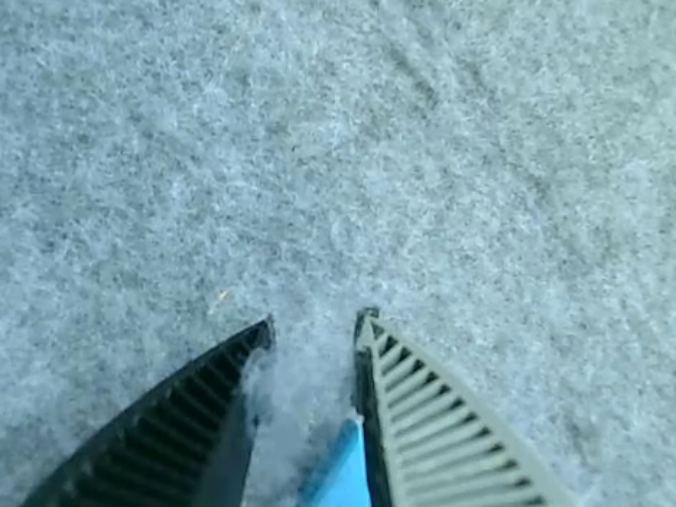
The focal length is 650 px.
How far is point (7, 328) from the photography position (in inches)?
4.94

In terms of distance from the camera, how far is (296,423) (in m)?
0.14

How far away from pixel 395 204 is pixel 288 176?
0.086ft

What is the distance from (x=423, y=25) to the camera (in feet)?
0.51

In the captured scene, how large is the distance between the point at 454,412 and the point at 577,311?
0.261 feet

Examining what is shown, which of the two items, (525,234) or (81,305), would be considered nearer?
(81,305)

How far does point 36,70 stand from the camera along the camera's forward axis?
12.9cm

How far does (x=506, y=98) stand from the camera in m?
0.16

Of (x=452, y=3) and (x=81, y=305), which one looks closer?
(x=81, y=305)

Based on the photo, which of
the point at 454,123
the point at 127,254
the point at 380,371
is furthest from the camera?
the point at 454,123

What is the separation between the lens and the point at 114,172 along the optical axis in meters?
0.13

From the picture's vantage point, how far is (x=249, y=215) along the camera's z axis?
0.14 metres

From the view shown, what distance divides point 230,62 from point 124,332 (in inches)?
2.46

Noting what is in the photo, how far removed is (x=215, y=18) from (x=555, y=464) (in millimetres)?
132

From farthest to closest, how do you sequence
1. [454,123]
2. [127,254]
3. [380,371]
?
[454,123] → [127,254] → [380,371]

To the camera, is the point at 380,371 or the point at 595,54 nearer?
the point at 380,371

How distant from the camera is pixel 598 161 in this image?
0.17m

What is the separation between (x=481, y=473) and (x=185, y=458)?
0.135 ft

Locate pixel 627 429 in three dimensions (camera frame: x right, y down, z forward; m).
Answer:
(0.073, 0.044, 0.171)

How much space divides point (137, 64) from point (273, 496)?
9.7 centimetres

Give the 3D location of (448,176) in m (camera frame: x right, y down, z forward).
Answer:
(0.026, -0.018, 0.157)

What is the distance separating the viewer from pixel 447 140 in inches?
6.21

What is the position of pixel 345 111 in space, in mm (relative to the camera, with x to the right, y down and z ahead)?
(2, -33, 150)
